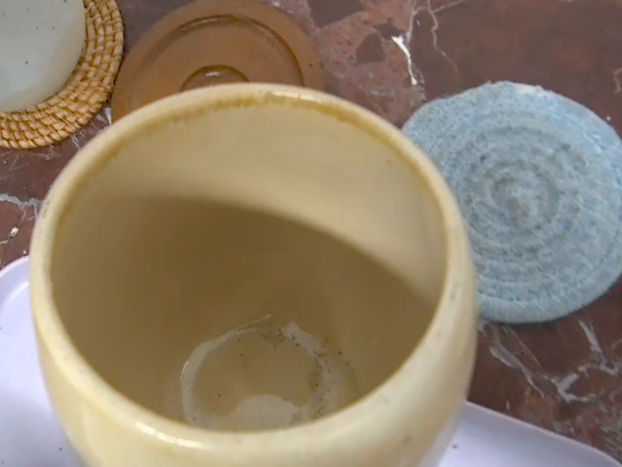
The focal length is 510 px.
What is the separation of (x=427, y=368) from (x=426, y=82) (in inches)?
8.15

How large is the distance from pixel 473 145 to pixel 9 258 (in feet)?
0.781

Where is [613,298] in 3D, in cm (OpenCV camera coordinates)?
(12.9, 2.8, 24.8)

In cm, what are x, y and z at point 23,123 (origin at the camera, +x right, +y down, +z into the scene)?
(-15.7, -5.6, 26.2)

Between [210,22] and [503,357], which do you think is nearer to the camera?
[503,357]

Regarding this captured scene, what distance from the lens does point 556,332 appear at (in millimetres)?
243

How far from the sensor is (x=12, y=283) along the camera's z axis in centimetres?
23.8

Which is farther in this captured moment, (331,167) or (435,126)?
(435,126)

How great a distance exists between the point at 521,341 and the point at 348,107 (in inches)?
6.37

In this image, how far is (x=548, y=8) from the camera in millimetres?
282

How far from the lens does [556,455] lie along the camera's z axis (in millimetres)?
226

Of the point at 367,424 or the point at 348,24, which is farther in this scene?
the point at 348,24

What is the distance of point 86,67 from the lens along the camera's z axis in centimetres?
26.9

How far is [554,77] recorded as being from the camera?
273mm

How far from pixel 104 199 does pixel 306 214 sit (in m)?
0.055

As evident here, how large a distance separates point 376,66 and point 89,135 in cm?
15.5

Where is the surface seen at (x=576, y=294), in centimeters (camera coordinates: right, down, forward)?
(11.1, 2.6, 24.1)

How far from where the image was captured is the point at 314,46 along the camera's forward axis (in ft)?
0.912

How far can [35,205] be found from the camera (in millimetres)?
257

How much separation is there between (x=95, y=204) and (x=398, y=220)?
0.232ft

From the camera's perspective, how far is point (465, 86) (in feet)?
0.894

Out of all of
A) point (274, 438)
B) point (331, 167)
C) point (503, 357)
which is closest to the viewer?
point (274, 438)

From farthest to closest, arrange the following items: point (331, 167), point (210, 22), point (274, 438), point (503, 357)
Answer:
point (210, 22)
point (503, 357)
point (331, 167)
point (274, 438)
